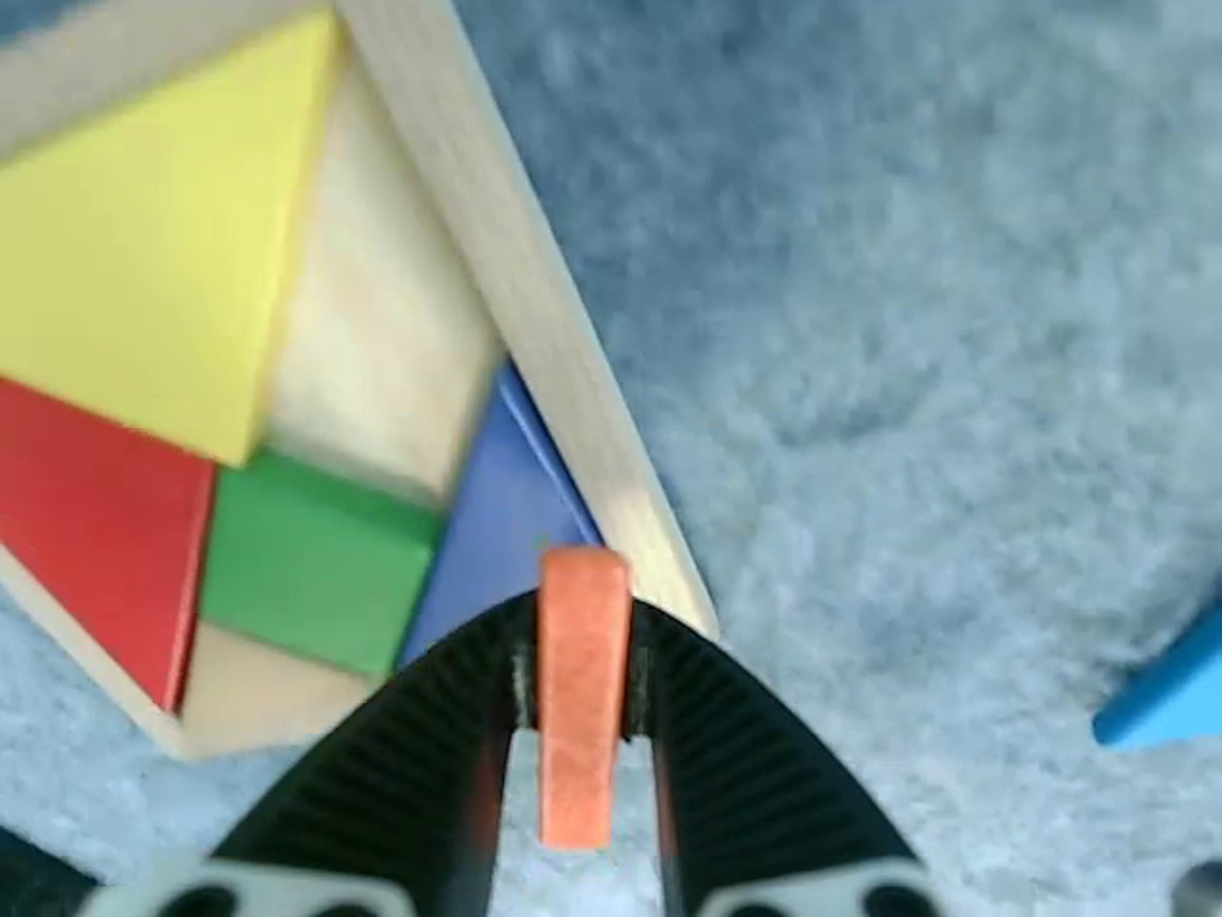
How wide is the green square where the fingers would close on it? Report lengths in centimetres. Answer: 3.5 centimeters
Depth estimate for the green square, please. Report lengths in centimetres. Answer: Roughly 14.4 centimeters from the viewpoint.
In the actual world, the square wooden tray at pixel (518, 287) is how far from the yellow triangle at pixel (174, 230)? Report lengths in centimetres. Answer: That's roughly 4.6 centimeters.
